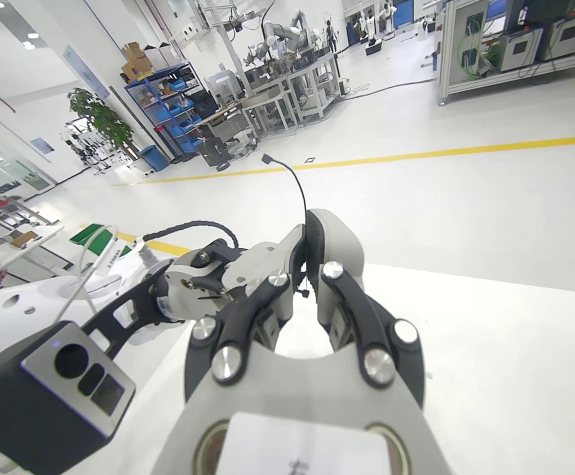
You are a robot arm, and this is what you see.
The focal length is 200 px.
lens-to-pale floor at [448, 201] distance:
1.38 meters
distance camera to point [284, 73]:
3.68 meters
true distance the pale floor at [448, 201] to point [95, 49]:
6.79 meters
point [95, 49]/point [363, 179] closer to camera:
point [363, 179]
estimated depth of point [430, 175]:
1.64 meters
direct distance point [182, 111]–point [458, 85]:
5.31 meters
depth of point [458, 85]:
2.25 meters
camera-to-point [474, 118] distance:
2.03 meters
